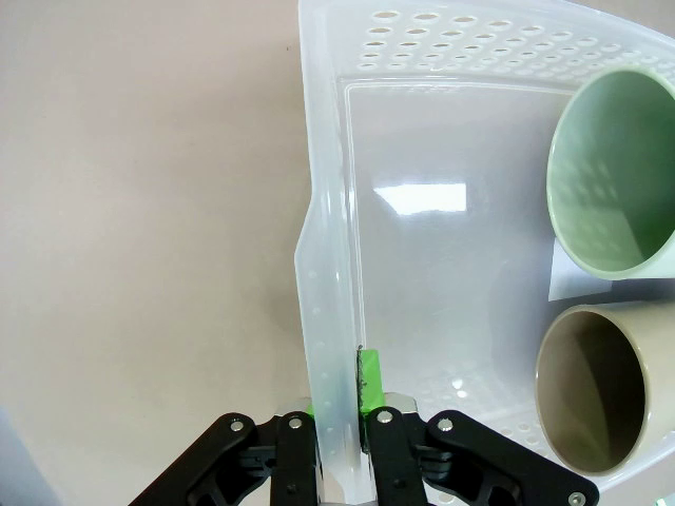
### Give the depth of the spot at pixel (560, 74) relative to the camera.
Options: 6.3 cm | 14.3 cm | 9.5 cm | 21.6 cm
14.3 cm

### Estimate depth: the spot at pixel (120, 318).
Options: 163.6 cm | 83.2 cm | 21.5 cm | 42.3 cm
21.5 cm

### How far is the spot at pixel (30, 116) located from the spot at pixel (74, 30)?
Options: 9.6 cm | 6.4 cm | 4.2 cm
6.4 cm

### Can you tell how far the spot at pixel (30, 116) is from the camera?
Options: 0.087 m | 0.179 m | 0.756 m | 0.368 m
0.179 m

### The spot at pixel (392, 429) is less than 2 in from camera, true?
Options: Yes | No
No

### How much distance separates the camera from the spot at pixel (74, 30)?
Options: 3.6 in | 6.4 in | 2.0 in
6.4 in

